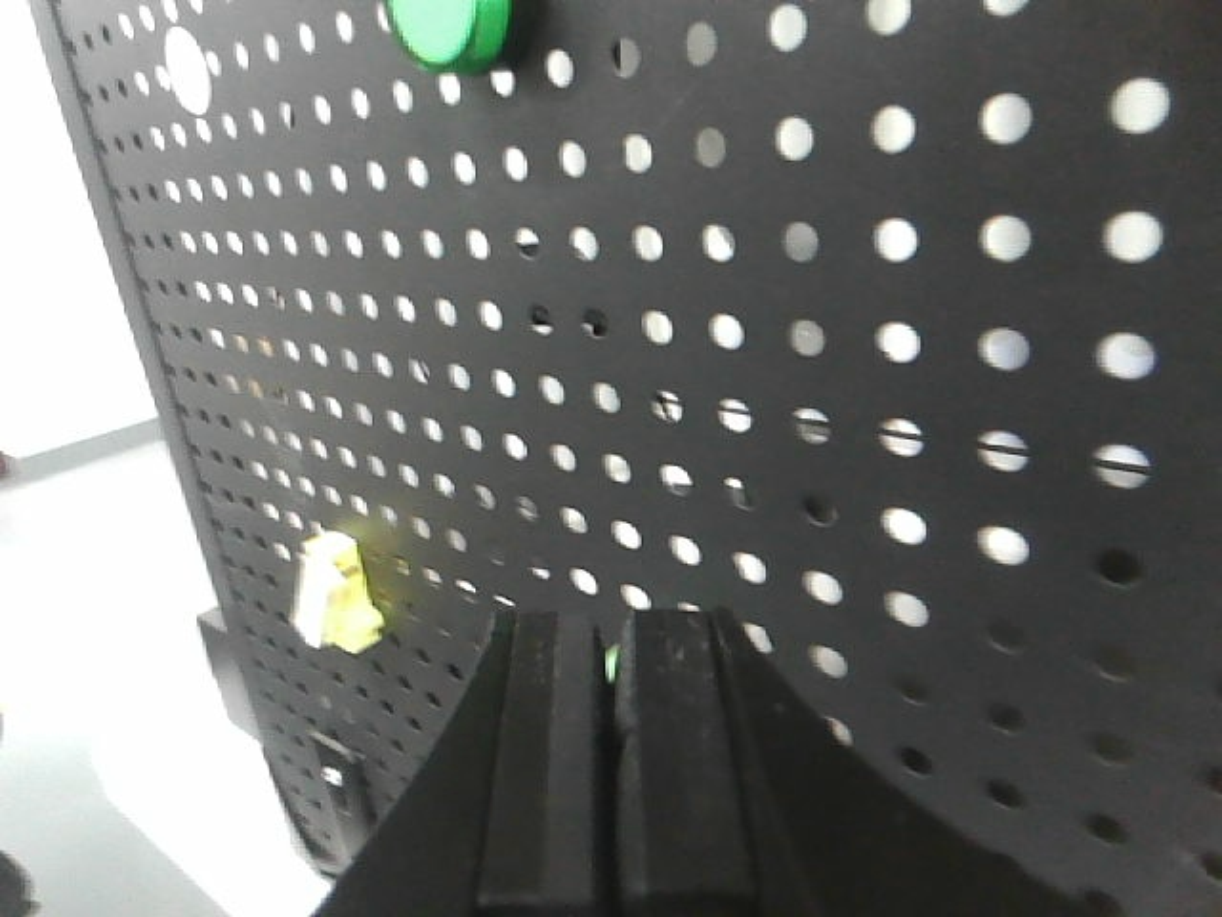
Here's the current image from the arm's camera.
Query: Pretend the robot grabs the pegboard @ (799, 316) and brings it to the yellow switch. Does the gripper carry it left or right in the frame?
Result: left
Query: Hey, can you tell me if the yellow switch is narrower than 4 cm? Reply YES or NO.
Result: YES
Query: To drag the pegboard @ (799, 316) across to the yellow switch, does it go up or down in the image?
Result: down
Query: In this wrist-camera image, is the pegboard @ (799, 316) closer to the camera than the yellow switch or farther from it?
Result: closer
